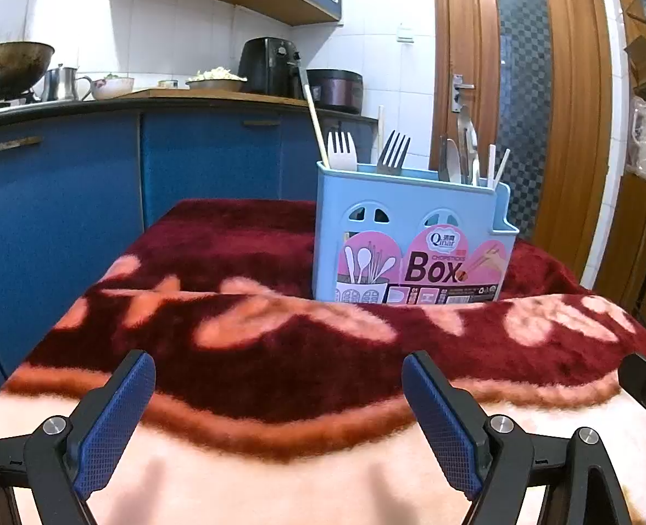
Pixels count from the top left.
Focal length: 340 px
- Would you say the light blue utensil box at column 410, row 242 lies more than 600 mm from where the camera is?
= Nope.
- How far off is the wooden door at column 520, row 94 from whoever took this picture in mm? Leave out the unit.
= 1184
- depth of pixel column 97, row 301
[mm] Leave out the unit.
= 228
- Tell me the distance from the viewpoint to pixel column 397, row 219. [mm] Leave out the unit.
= 254
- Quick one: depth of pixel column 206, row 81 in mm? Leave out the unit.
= 906
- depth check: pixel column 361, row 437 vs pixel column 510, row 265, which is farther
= pixel column 510, row 265
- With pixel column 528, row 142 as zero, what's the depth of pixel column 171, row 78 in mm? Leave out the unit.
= -201
